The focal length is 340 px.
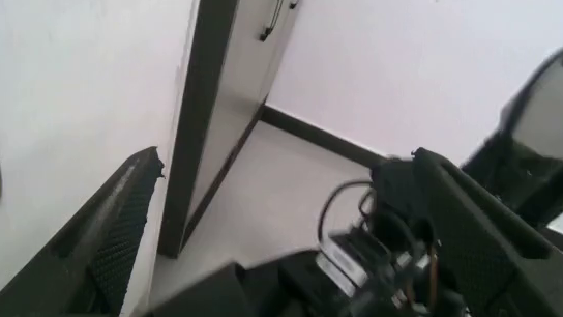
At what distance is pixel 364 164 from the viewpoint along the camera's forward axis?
1.291 meters

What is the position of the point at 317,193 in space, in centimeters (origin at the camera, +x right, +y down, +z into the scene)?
(11.6, 11.8, 114.9)

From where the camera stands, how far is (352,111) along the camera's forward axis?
1193 mm

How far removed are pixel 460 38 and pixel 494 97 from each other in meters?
0.219

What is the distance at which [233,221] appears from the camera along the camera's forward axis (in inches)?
37.12

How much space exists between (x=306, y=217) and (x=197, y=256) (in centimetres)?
37.3

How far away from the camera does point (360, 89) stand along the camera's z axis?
3.754ft

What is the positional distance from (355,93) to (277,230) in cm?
53.1

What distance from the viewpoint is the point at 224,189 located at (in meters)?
1.015

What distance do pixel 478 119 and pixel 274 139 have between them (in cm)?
67.9

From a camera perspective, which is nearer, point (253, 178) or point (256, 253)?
point (256, 253)

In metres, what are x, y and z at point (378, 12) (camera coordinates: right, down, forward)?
(0.278, -0.423, 1.011)

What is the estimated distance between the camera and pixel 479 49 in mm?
1003

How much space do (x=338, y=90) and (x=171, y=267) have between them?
30.42 inches

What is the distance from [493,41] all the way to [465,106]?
197 millimetres

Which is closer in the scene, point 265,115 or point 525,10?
point 525,10

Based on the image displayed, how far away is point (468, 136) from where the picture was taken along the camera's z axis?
1147mm

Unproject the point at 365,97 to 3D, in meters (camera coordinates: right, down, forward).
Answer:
(0.278, -0.203, 1.156)

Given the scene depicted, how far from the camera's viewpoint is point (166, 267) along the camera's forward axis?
765 mm

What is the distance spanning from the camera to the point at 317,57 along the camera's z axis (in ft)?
3.672
